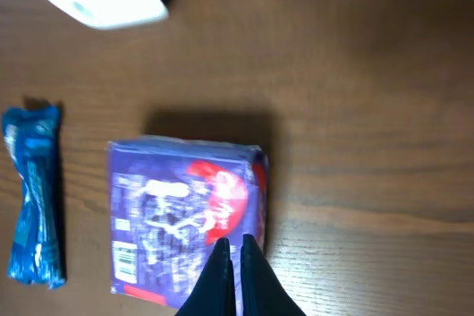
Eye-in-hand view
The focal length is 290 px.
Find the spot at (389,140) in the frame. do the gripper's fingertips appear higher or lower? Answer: lower
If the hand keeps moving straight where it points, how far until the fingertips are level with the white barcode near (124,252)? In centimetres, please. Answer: 9.9 centimetres
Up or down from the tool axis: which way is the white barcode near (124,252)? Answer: down
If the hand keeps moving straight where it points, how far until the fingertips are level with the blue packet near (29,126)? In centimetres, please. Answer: 19.6 centimetres
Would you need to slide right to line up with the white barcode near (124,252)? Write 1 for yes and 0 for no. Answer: 0
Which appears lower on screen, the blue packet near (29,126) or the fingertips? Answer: the fingertips
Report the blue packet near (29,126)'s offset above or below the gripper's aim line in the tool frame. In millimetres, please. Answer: 22 millimetres down
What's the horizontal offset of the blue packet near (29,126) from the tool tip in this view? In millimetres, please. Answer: 197 millimetres to the left
